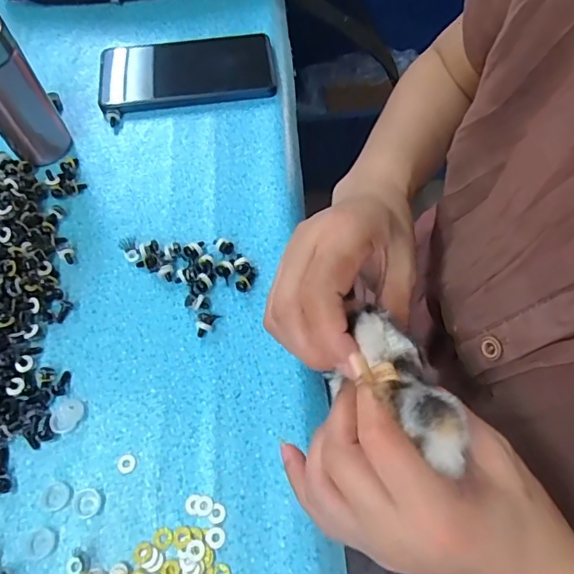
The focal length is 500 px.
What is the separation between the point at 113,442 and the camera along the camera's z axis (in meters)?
0.341

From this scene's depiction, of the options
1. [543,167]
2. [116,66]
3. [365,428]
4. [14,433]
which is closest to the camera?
[365,428]

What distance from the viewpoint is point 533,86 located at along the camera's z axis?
0.890 ft

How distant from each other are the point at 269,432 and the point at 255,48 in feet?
1.193

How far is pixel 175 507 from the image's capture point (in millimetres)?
325

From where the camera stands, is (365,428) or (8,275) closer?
(365,428)

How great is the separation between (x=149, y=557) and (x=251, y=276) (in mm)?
195

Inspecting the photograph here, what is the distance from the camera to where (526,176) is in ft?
0.886

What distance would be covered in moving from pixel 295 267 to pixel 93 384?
0.639 ft

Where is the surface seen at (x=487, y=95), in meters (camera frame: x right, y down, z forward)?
(0.122, -0.117, 0.296)

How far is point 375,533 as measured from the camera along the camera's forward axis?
0.707 ft

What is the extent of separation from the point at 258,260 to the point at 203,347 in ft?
0.264

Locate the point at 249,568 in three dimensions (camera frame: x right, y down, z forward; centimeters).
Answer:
(-2.3, 16.8, 31.1)

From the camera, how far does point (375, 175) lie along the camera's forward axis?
324mm

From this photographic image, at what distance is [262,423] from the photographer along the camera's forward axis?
1.132ft

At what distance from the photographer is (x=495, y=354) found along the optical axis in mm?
268

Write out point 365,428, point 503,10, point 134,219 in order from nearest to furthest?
point 365,428
point 503,10
point 134,219

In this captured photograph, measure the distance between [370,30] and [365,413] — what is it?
1.401 m

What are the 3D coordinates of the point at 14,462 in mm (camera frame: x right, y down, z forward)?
(-181, 115, 338)

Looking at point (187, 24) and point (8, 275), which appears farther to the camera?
point (187, 24)

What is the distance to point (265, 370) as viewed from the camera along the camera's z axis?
1.178 ft

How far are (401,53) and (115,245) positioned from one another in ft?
4.215

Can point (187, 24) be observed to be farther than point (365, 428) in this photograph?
Yes
